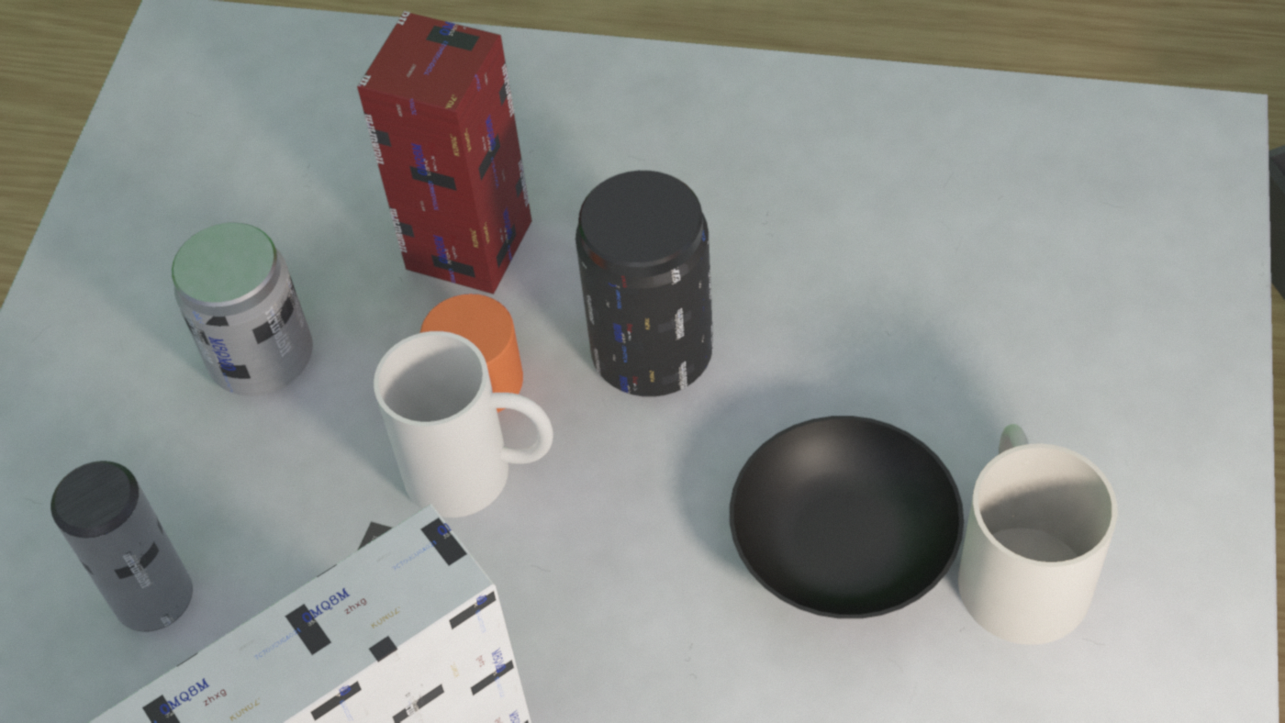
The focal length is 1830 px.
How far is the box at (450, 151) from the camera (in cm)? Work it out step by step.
Real size ≈ 10.0 cm
Endpoints: (377, 164), (517, 141)
Size in the image = √((517 - 377)² + (164 - 141)²) = 142 px
Depth = focal length · real size / size in the image = 1830 · 10.0 / 142 = 128.9 cm
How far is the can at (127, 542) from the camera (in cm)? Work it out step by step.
Real size ≈ 5.3 cm
Endpoints: (85, 570), (160, 522)
Size in the image = √((160 - 85)² + (570 - 522)²) = 89 px
Depth = focal length · real size / size in the image = 1830 · 5.3 / 89 = 109.0 cm
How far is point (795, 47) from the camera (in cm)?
239.3
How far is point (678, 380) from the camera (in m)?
1.256
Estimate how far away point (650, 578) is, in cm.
119.2
